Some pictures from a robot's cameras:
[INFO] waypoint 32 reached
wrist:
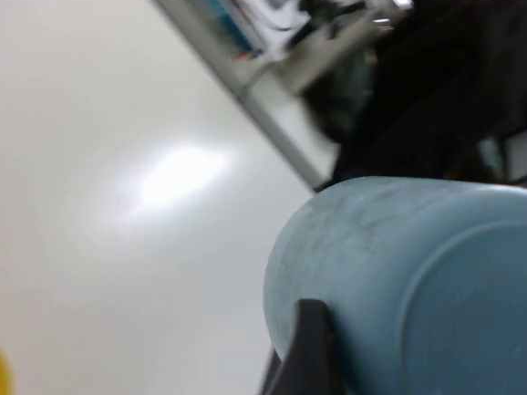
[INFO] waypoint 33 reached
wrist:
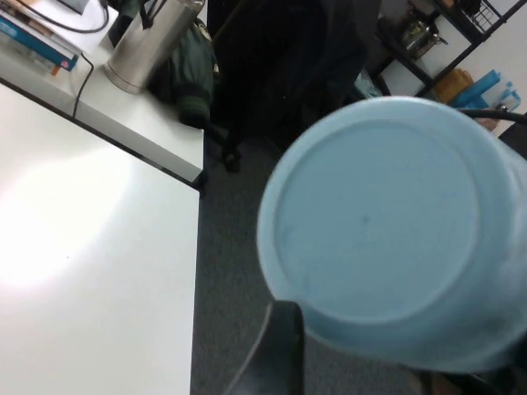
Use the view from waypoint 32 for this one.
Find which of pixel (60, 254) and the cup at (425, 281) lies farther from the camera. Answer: pixel (60, 254)
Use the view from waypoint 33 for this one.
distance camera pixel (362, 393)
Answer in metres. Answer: 2.116
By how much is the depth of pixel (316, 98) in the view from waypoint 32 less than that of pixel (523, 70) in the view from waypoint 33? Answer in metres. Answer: 2.347
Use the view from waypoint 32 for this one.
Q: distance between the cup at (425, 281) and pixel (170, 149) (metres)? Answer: 0.618
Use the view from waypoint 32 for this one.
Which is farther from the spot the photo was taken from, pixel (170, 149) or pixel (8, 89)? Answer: pixel (170, 149)
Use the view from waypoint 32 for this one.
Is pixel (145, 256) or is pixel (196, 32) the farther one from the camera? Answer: pixel (196, 32)
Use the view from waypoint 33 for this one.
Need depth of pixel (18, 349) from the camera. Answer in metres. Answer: 0.534
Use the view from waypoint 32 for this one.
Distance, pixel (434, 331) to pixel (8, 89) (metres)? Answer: 0.558
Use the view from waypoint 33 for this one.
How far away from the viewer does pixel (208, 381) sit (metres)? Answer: 1.673
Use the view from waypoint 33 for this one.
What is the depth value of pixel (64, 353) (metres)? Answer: 0.563
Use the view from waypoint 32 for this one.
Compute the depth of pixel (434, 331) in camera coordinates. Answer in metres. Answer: 0.094
